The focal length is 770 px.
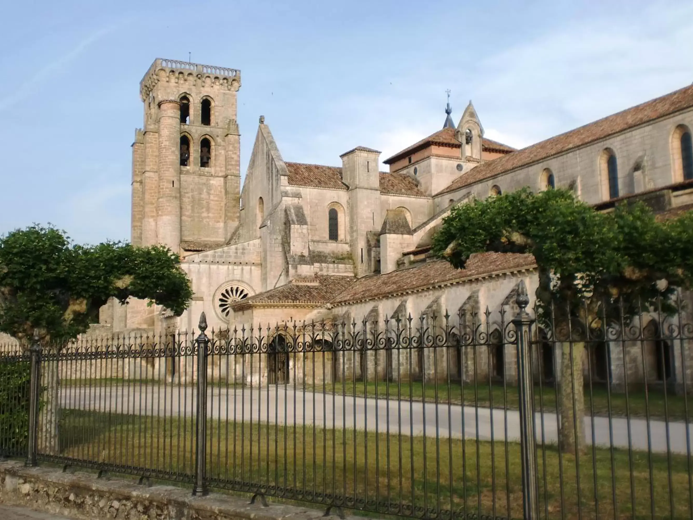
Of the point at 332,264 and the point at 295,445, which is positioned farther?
the point at 332,264

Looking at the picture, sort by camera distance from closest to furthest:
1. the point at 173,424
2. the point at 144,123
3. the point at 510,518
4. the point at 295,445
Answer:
the point at 510,518
the point at 295,445
the point at 173,424
the point at 144,123

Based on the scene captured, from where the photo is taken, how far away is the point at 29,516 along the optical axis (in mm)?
10306

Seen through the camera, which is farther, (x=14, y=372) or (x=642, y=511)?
(x=14, y=372)

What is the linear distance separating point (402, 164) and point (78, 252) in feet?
114

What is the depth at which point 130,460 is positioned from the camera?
11726 millimetres

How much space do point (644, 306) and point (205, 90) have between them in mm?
44461

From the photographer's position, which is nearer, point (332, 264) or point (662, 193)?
point (662, 193)

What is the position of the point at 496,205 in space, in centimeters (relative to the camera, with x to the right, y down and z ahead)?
(279, -102, 1435)

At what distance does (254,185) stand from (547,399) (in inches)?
1262

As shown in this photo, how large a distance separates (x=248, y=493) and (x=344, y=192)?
1407 inches

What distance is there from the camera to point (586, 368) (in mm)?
24937

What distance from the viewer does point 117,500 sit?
961cm

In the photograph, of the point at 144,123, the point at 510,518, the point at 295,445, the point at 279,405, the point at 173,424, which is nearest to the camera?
the point at 510,518

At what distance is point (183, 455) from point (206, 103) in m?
47.6

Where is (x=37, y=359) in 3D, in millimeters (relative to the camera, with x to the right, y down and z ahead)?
(-4680, 1499, 11721)

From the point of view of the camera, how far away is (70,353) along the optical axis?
11.2 meters

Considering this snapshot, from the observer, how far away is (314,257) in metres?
42.9

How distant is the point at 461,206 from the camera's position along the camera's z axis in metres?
15.1

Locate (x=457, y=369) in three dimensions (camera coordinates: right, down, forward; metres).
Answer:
(4.44, 4.36, 30.85)

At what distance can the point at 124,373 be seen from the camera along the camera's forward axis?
10.5 meters

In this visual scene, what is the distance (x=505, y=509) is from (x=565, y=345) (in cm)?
563

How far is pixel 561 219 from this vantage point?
14304mm
